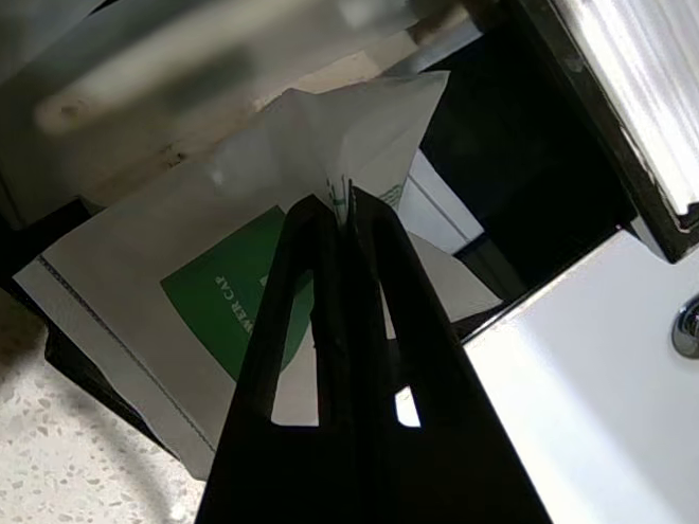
The spot at pixel (x=6, y=158) has a depth from the camera of 175 mm.
Seen from the camera, the spot at pixel (x=35, y=481) lies at a depth of 249 mm.
The distance between the lens and the spot at pixel (x=536, y=455) is 520 mm.
Measured in 3D, the distance from the spot at pixel (x=35, y=481) to the spot at pixel (x=465, y=73) is 208 mm.
Measured in 3D, the distance from the spot at pixel (x=211, y=344) to the spot at pixel (x=532, y=446) is 419 mm.
